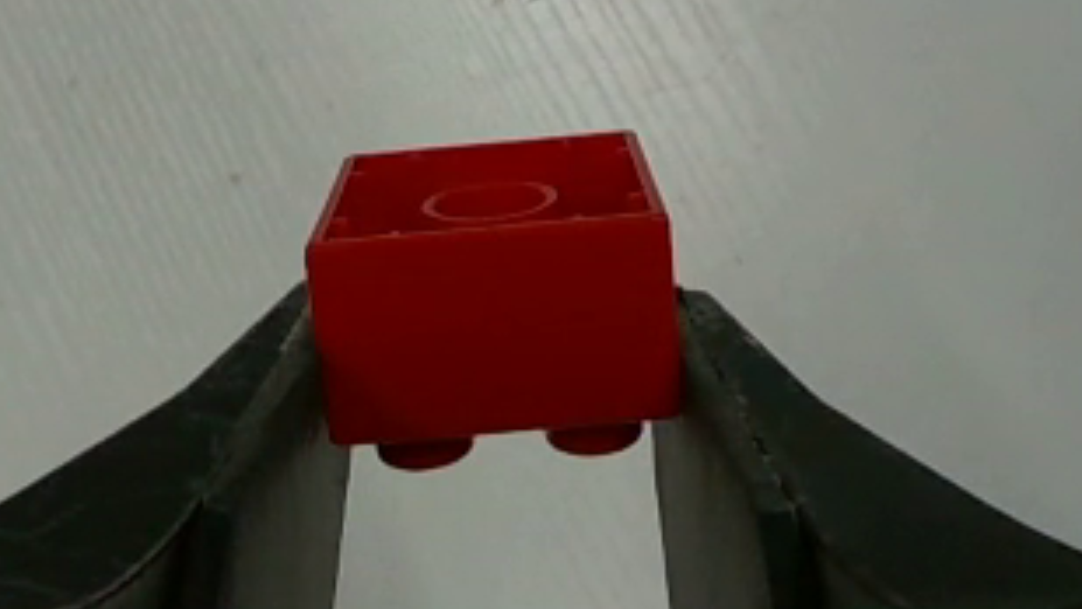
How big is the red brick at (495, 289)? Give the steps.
Real span ≈ 3.1 cm
Opposite edges: (312, 306), (672, 274)
Span in the image = √((672 − 312)² + (306 − 274)²) = 361 px
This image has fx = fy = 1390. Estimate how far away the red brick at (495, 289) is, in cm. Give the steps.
Depth = focal length × real span / span in the image = 1390 × 3.1 / 361 = 11.9 cm
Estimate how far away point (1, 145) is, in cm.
28.4
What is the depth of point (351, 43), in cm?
29.4
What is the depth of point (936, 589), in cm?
6.9
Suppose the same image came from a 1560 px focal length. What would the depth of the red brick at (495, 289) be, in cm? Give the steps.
Depth = focal length × real span / span in the image = 1560 × 3.1 / 361 = 13.4 cm
